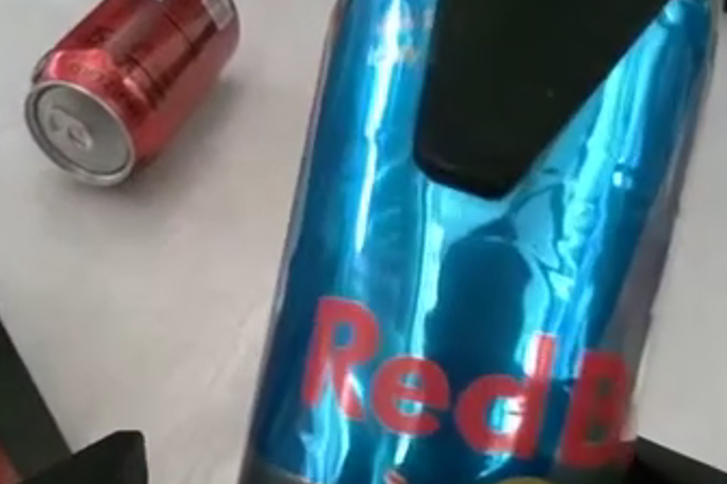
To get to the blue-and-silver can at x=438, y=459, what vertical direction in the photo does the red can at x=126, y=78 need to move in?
down

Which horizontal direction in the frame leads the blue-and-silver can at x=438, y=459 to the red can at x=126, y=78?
left

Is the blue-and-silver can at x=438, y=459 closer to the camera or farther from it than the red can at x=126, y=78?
closer

